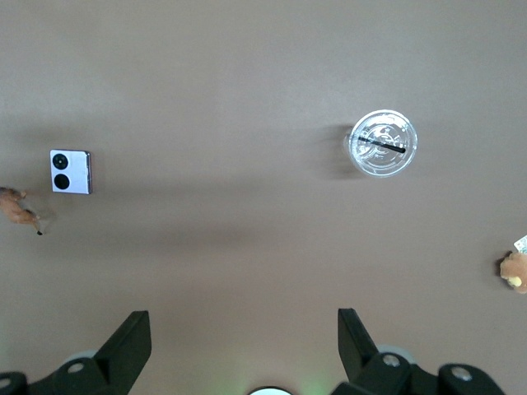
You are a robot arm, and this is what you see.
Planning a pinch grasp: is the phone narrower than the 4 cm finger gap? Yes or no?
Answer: No
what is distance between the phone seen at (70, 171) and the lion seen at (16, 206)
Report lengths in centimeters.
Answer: Around 14.0 cm
